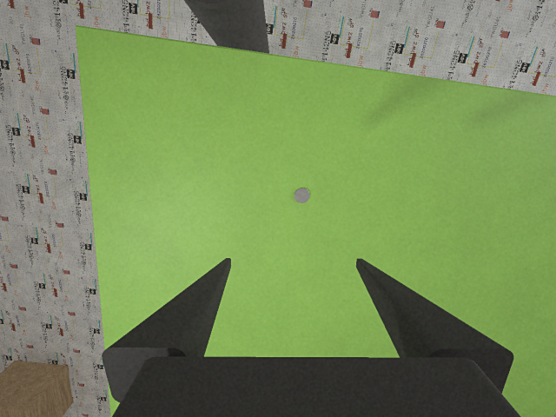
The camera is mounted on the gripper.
What's the range from the camera to the coin @ x=301, y=195? A rough figure will do.
32 centimetres
How far off is the surface at x=100, y=33 from whoever took this picture? A rough figure will do.
27 centimetres
Say the depth of the surface at x=321, y=66. A rough figure will do.
28 centimetres
For this image, determine the depth of the surface at x=290, y=237. A rough figure will do.
34 centimetres
